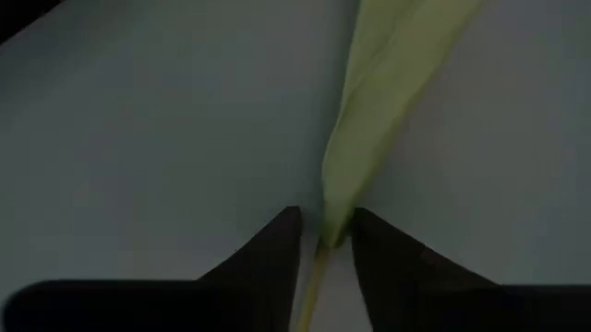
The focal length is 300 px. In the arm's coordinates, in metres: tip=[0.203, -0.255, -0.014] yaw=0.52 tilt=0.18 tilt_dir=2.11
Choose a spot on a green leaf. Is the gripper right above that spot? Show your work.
Green leaf: at (388, 84)
Spot straight below the gripper: (326, 218)
Error right in the image ≈ 0.019 m
Error up in the image ≈ 0.047 m
Image right, in the arm's axes = (cos(yaw), sin(yaw)) = (cos(0.52), sin(0.52)) = (0.868, 0.497)
Image up, in the arm's axes = (-sin(yaw), cos(yaw)) = (-0.497, 0.868)
Move = error right · image right + error up · image up = 0.019 · (0.868, 0.497) + 0.047 · (-0.497, 0.868) = (-0.007, 0.050) m
Goal = tip + move = (0.203, -0.255) + (-0.007, 0.050) = (0.196, -0.205) m
Distance to move = √((-0.007)² + 0.050²) = 0.050 m
Lined up (within 0.02 m)? 0.050 ≥ 0.02, so no
